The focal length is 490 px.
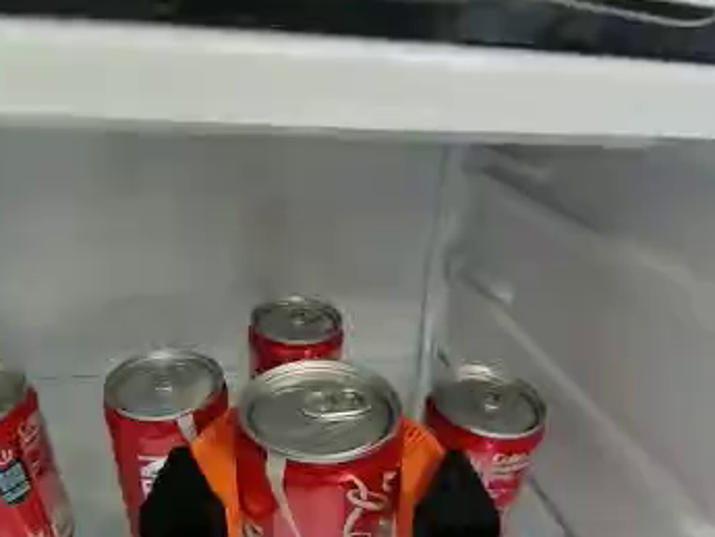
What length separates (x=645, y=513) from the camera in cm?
23.5

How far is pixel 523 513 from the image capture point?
0.309 meters

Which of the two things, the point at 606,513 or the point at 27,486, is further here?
the point at 606,513

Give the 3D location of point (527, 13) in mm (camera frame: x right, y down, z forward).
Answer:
(37, -55, 121)

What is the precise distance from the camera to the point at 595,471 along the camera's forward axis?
0.267 meters

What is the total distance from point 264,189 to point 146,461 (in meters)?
0.231

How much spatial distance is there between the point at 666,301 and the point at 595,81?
5.86 inches

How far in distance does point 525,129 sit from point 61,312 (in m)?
0.377

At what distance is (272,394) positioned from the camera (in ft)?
0.527

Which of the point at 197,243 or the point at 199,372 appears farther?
the point at 197,243

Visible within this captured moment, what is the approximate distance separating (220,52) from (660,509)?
0.262m

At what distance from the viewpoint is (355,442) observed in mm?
144

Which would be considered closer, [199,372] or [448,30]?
[448,30]

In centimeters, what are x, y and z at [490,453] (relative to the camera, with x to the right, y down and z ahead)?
(5.9, 8.3, 21.5)

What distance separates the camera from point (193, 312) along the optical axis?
40.4 cm

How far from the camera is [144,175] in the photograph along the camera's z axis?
0.362 m

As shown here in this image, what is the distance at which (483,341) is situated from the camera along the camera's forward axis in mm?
384

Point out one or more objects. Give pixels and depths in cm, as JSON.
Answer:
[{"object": "white ledge", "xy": [222, 81], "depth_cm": 10.4}]
